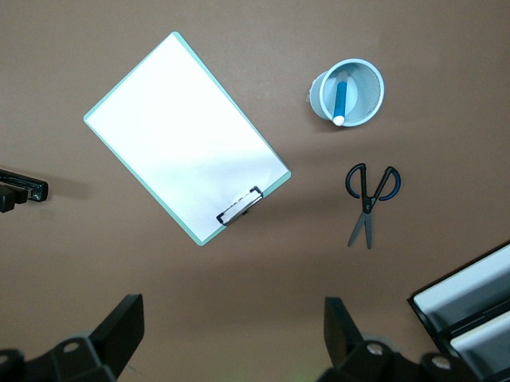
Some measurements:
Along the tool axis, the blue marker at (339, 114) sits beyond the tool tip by 27.1 centimeters.
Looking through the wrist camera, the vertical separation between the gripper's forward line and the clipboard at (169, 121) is 13.9 centimeters up.
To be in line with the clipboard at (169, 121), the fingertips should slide 13.6 centimeters to the left.
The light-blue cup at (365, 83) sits 46.4 centimeters from the camera.
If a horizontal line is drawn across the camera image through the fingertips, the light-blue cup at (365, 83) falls above it.
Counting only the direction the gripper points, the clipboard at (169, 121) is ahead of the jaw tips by 38.5 centimeters.
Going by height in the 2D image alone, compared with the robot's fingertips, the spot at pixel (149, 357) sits lower.
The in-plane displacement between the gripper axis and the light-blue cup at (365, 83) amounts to 17.8 centimeters to the right and 18.8 centimeters up.
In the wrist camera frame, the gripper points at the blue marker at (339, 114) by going up.
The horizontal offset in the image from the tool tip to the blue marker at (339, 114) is 12.5 centimeters to the right.
